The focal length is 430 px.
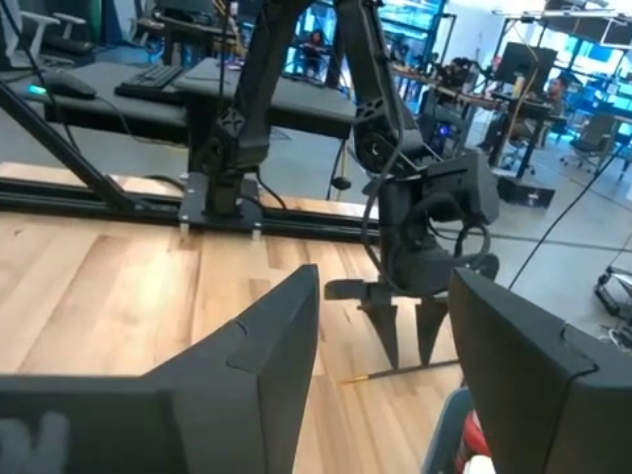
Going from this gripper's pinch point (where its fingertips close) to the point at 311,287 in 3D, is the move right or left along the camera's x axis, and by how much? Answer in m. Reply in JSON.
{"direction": "left", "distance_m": 0.020}

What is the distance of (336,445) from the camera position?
0.366m

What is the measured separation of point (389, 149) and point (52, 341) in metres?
0.381

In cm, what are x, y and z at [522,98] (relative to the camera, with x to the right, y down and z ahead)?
(195.6, -131.9, 387.7)

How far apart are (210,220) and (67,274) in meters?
0.203

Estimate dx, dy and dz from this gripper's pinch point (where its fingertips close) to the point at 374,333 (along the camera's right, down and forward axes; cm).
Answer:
(5.3, 9.9, 40.7)

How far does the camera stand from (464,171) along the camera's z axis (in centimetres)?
42.4

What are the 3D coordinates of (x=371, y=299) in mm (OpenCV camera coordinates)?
(60, 66, 447)

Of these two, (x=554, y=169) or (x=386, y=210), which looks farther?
(x=554, y=169)

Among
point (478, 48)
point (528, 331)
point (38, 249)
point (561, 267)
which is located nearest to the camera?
point (528, 331)

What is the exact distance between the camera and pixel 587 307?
7.927 ft

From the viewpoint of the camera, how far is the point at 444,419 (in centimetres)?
31.0

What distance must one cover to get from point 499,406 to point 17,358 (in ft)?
1.445

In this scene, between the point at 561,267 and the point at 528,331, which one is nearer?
the point at 528,331

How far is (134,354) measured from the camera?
1.382ft

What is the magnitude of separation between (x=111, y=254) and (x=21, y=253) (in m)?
0.094

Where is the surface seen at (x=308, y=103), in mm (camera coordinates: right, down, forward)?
(-16, -328, 1052)

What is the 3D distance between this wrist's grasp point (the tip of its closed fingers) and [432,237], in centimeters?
35.0

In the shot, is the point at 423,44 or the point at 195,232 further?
the point at 423,44

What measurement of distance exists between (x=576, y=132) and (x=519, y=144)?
879mm

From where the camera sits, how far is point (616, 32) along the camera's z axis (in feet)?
13.299

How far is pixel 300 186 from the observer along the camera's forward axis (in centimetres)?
315.5

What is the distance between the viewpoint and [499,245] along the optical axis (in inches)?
118.69

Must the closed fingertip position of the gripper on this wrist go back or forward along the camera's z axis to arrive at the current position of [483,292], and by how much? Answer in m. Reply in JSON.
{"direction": "back", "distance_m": 0.023}

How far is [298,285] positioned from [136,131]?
1.002 meters

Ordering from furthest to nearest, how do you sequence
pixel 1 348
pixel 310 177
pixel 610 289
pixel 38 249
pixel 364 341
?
1. pixel 310 177
2. pixel 610 289
3. pixel 38 249
4. pixel 364 341
5. pixel 1 348

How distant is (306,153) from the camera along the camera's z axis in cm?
395.4
